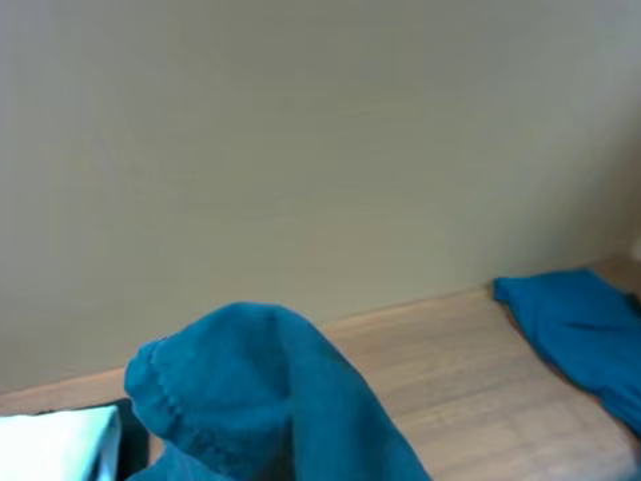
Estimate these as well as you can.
lens-to-spot at <102, 437> distance ... 55 cm
the spot at <155, 277> range from camera ... 65 cm
the spot at <146, 88> depth (from camera) ... 50 cm
3D distance between the spot at <146, 88> and the spot at <500, 234> ... 66 cm
the spot at <546, 58> vs the spot at <500, 234> closest ... the spot at <546, 58>
